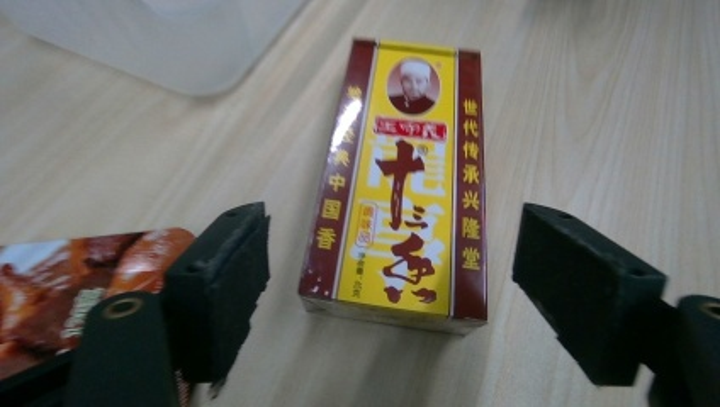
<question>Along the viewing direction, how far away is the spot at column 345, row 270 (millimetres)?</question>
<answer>About 118mm.</answer>
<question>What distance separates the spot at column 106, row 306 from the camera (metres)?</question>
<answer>About 0.064m.</answer>
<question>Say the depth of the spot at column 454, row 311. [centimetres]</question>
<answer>About 11.3cm.</answer>
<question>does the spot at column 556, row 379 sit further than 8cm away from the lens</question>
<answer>Yes.</answer>
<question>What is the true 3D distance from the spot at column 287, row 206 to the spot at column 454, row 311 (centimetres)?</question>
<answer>About 7.9cm.</answer>
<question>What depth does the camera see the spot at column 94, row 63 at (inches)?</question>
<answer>About 7.4in.</answer>
